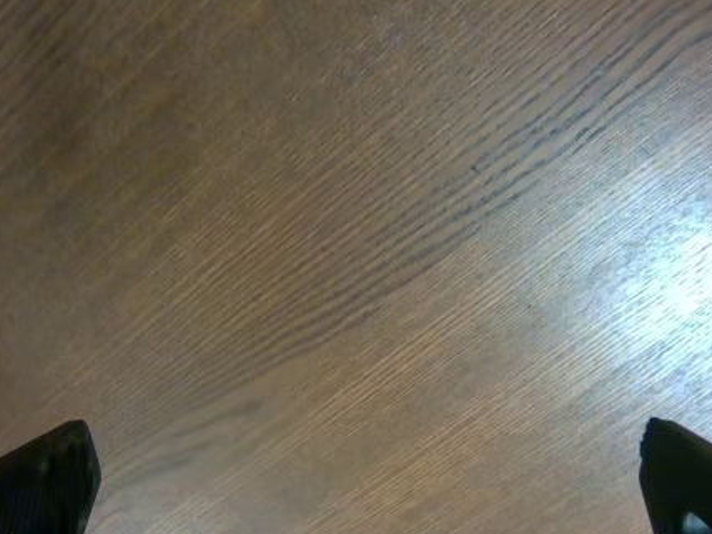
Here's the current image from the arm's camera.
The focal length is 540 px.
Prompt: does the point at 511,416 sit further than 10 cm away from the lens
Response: Yep.

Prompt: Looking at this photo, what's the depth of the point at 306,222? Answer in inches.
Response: 9.6 in, roughly.

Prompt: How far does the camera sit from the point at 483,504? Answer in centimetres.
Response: Estimated at 28.9 cm.

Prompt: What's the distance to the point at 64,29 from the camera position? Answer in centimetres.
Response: About 22.0 cm from the camera.

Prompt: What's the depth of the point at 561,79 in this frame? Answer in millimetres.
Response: Maybe 226 mm.

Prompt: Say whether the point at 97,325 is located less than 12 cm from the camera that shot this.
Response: Nope.

